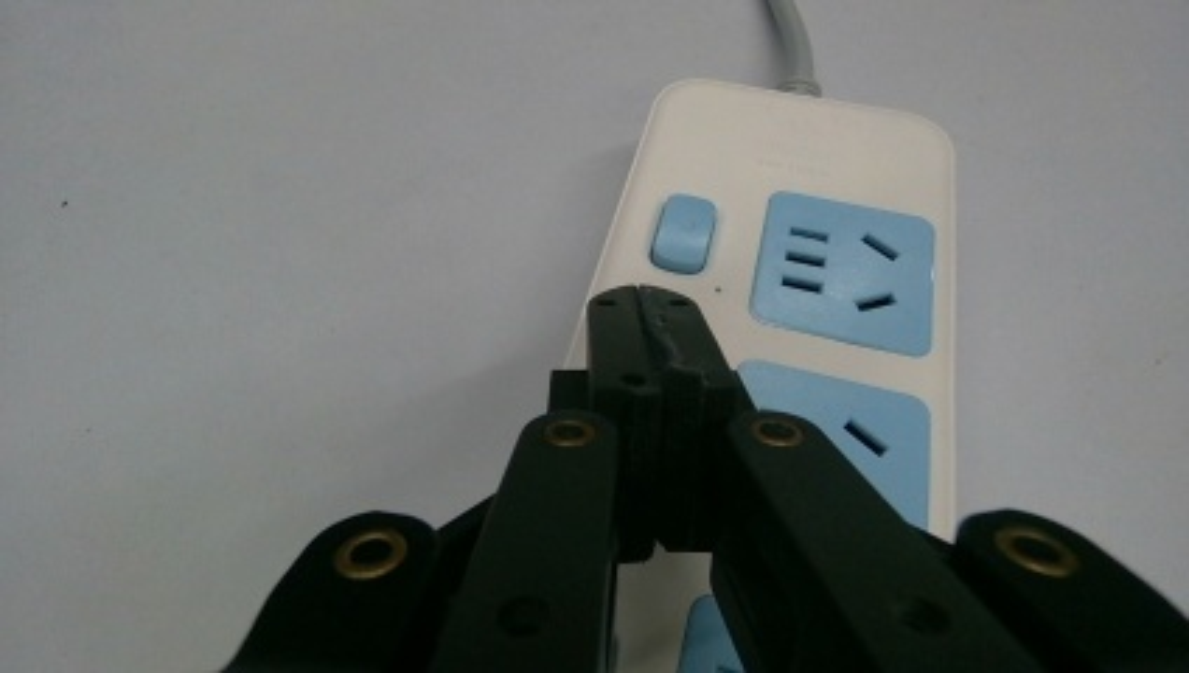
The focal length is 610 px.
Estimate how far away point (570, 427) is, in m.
0.07
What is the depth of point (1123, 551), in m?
0.12
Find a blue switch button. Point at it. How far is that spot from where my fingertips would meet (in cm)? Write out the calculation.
Where the fingertips would meet: at (649, 347), depth ≈ 11.2 cm
Blue switch button: at (688, 214), depth ≈ 12.7 cm
Forward = object depth - fingertip depth = 12.7 - 11.2 = 1.5 cm
Right of the fingertips ≈ 1.0 cm
Down from the fingertips ≈ -2.8 cm
Straight-line distance = sqrt(forward^2 + right^2 + down^2) = sqrt(1.5^2 + 1.0^2 + (-2.8)^2) = 3.3 cm
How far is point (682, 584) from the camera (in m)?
0.08
